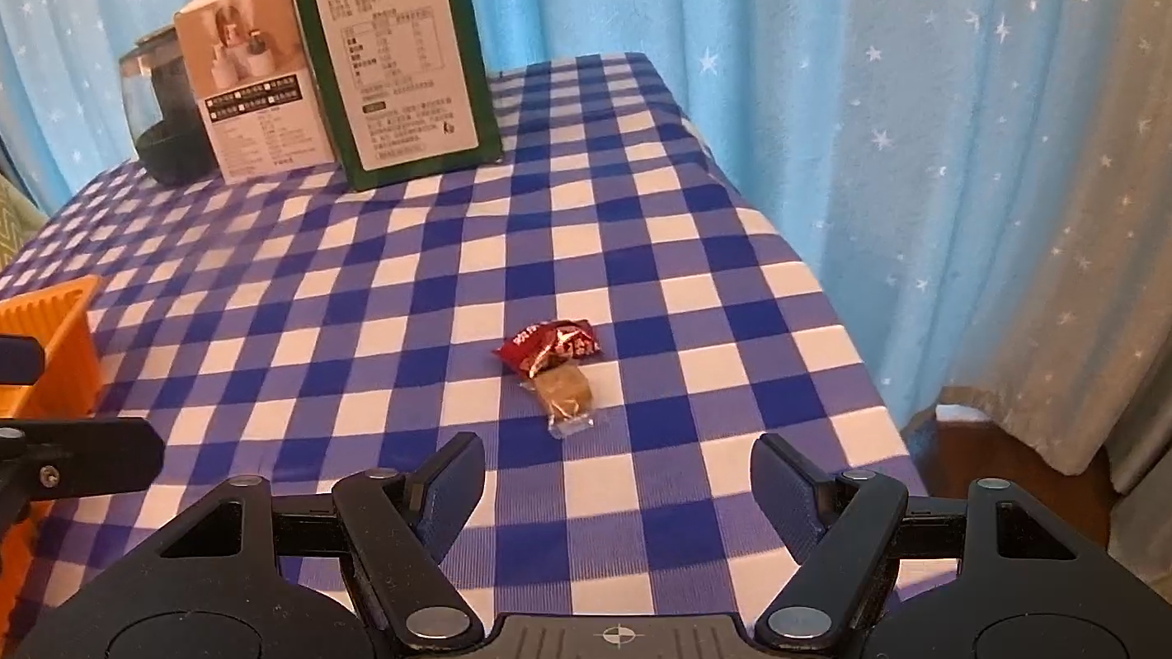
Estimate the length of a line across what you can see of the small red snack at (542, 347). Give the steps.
Actual span ≈ 4.4 cm
Endpoints: (504, 362), (591, 328)
Span in pixels = √((591 − 504)² + (362 − 328)²) = 93 px
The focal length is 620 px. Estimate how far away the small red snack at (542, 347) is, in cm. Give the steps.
Depth = focal length × actual span / span in pixels = 620 × 4.4 / 93 = 29.3 cm
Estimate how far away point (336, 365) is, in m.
0.305
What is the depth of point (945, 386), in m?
1.051
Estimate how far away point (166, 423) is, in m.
0.277
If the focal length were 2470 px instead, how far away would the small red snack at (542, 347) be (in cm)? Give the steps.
Depth = focal length × actual span / span in pixels = 2470 × 4.4 / 93 = 116.9 cm
